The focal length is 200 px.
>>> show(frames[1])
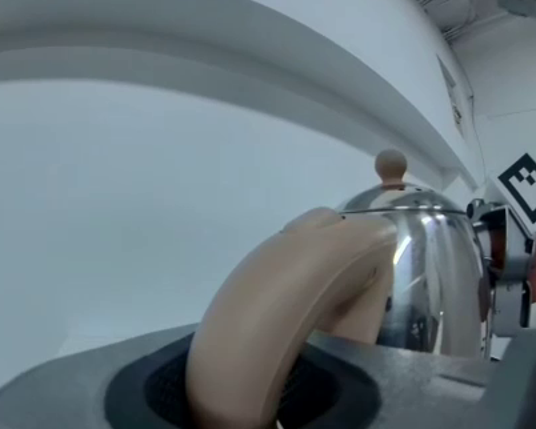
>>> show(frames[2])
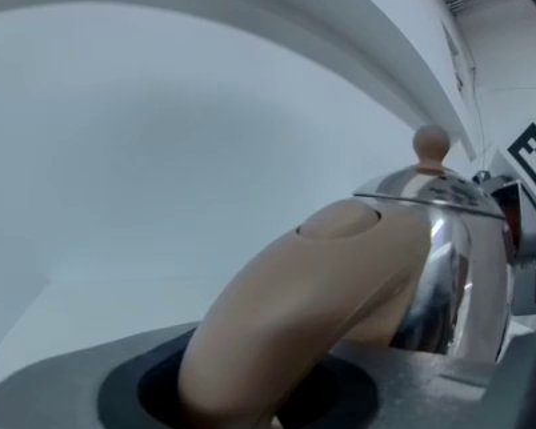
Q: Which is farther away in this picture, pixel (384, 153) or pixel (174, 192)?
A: Pixel (384, 153) is further away.
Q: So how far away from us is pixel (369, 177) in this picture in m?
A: Somewhere near 0.624 meters.
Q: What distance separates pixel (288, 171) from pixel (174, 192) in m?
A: It comes to 0.253 meters.
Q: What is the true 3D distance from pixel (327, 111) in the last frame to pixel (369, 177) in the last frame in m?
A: Approximately 0.257 meters.
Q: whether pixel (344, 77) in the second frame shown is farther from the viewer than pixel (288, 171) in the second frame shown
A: yes
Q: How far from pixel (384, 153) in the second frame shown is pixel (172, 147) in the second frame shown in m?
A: About 0.680 meters apart.
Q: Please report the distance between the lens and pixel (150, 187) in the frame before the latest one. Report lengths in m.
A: Roughly 0.324 meters.
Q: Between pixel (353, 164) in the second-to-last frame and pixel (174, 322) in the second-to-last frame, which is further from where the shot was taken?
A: Pixel (353, 164) in the second-to-last frame sits farther back.
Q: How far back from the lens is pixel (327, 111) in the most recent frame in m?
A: Its depth is about 0.504 meters.
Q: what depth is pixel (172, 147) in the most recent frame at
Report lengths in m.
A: Somewhere near 0.322 meters.
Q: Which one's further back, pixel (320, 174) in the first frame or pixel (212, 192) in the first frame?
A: The farther one is pixel (320, 174) in the first frame.
